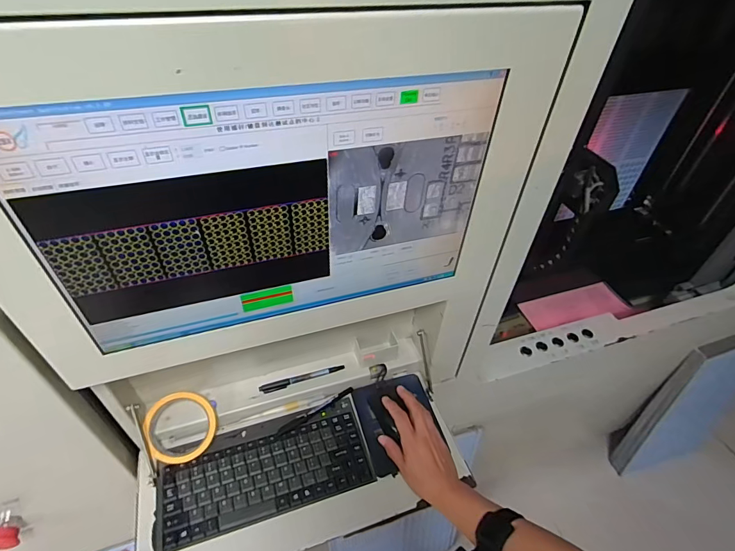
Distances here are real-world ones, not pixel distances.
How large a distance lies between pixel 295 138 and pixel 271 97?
0.038 meters

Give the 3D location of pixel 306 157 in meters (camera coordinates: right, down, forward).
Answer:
(-0.053, -0.102, 0.357)

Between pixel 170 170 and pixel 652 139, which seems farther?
pixel 652 139

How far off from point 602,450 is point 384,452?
4.085 ft

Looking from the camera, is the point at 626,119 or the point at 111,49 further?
the point at 626,119

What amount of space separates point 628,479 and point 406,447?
130.9 centimetres

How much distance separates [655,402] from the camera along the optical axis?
4.214ft

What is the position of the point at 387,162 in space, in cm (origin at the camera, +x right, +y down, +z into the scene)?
(1.9, -10.7, 38.9)

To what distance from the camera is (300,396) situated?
667mm

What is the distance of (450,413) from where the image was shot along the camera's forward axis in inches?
67.74

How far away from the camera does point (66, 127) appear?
280mm

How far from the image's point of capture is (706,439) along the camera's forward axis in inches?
57.75

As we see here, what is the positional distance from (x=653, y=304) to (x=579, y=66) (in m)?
0.968

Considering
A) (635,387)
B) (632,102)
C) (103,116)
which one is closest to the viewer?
(103,116)

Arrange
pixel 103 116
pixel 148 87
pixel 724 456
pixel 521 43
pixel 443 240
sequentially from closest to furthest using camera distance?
pixel 103 116 → pixel 148 87 → pixel 521 43 → pixel 443 240 → pixel 724 456

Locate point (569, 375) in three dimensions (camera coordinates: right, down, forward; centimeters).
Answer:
(69.8, 34.7, 142.8)

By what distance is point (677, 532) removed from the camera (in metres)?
1.372

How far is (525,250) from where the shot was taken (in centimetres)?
53.8

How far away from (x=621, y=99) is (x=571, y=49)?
0.667 metres

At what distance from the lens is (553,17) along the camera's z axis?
13.84 inches

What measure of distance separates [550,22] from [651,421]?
55.78 inches

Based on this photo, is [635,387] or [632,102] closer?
[632,102]

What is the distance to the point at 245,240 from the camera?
0.394 metres
